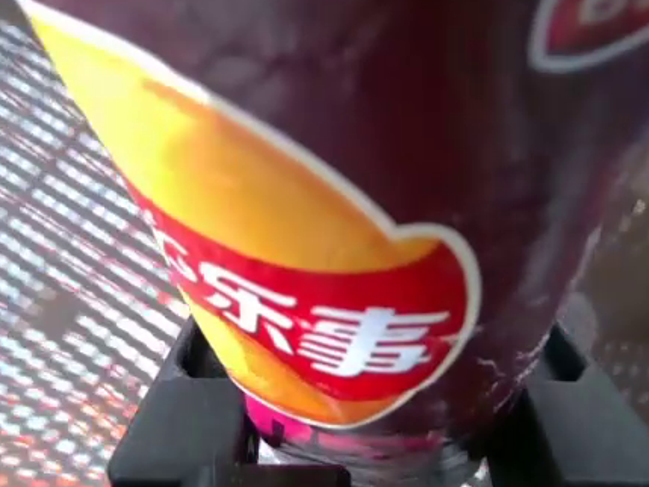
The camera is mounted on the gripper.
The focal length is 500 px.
- Determine the distance from the spot at (x=645, y=366) to the spot at (x=200, y=451). Report lengths in cm. Answer in JSON.
- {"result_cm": 17.4}
- Estimate how far from the lens the spot at (x=191, y=397) is. Report lengths in cm. Answer in JSON.
- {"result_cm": 7.7}
- Tell me which of the spot at (x=645, y=366) and the spot at (x=619, y=466) sits nearer to the lens. Answer in JSON.
- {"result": "spot at (x=619, y=466)"}
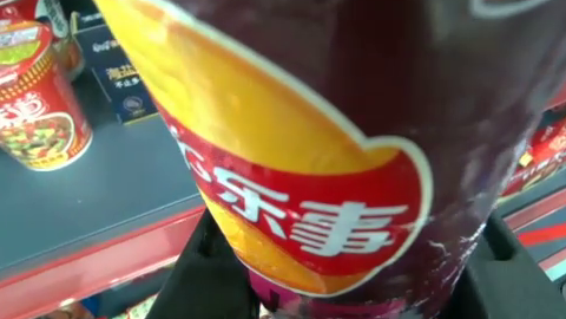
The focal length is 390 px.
- Determine the distance from the spot at (x=153, y=285) to the spot at (x=403, y=281). Report lengths in cm. Answer in JSON.
- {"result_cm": 67.1}
- Estimate how far from the lens the spot at (x=403, y=281) is. Report lengths in cm. Answer in JSON.
- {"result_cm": 6.4}
- Tell me which of the spot at (x=30, y=102) and the spot at (x=337, y=268) sits nearer to the lens. Answer in JSON.
- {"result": "spot at (x=337, y=268)"}
